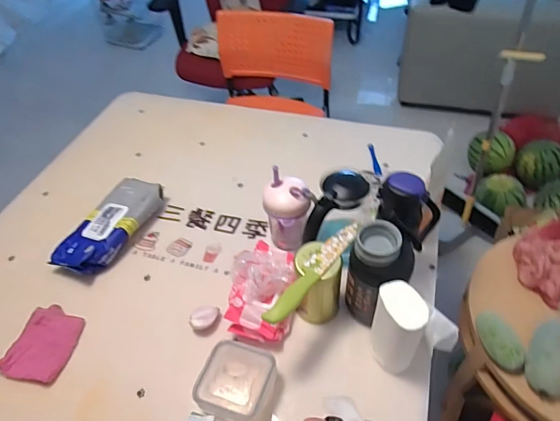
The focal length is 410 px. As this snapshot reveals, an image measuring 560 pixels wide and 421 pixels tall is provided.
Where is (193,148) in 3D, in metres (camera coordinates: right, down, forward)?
(-0.242, -0.174, 1.183)

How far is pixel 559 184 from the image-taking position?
5.478 feet

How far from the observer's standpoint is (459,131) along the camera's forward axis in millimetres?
2010

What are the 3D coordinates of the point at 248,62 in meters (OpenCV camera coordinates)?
(-0.127, -0.605, 1.730)

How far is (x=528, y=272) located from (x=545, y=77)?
132.6cm

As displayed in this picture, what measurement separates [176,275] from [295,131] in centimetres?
54.5

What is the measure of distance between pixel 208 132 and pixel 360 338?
756 mm

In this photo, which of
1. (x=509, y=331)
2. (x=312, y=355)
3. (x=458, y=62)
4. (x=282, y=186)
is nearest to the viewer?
(x=312, y=355)

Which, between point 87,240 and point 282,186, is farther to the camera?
point 87,240

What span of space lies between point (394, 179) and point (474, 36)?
1573mm

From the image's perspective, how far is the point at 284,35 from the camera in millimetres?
1649

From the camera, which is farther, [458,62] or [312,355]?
[458,62]

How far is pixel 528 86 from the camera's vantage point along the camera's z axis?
197.9cm

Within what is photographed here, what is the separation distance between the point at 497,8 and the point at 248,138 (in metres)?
1.41

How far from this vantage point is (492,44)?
1.84 metres

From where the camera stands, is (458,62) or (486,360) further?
(458,62)

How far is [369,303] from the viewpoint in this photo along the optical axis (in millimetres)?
694

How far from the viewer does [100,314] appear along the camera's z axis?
32.30 inches

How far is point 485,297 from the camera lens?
1074 mm

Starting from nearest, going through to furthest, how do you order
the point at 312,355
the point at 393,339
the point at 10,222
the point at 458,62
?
the point at 393,339 → the point at 312,355 → the point at 10,222 → the point at 458,62

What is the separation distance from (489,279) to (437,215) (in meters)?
0.48

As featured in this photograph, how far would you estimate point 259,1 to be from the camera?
1949mm

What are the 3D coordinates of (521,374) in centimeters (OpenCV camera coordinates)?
(56.5, 38.2, 92.4)
